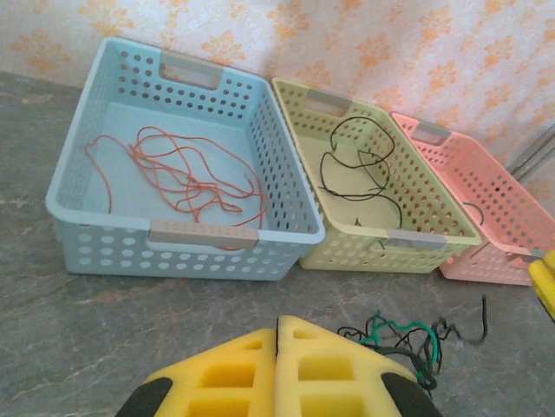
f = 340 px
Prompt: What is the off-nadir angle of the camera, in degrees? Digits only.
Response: 50

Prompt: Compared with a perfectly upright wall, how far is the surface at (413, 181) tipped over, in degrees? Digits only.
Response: 4

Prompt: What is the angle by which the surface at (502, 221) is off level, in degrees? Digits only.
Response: 86

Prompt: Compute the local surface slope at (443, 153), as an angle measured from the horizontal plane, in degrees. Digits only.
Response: 86

